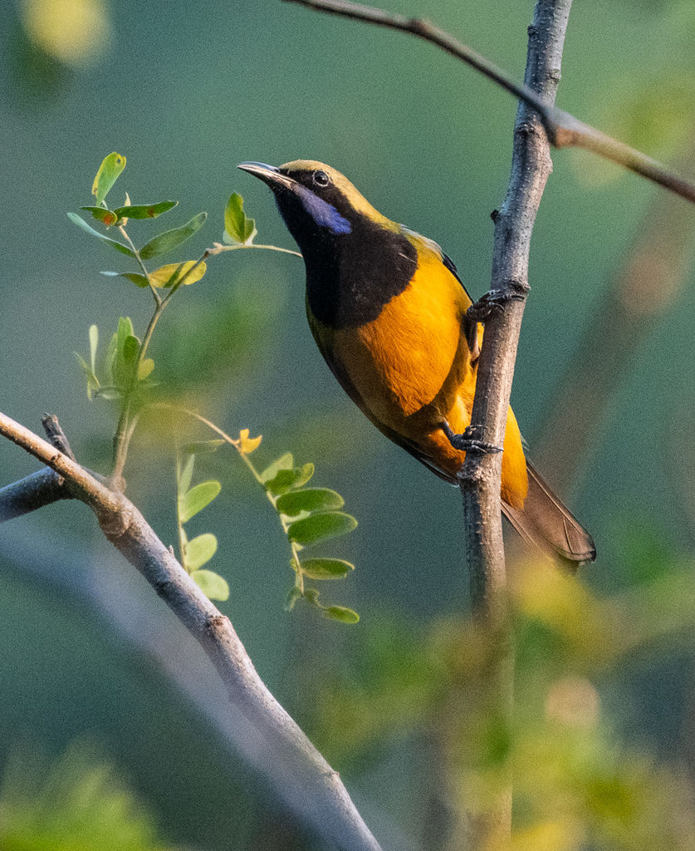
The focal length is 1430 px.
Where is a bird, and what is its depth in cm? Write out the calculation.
Position in the image: (405, 341)
Edge pixels: (266, 164), (571, 568)
Span in the image = √((571 − 266)² + (568 − 164)²) = 506 px
Actual span ≈ 16.8 cm
Depth = focal length × actual span / span in the image = 1430 × 16.8 / 506 = 47.5 cm
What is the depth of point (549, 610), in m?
0.249
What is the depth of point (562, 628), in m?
0.249
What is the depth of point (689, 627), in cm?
25.0
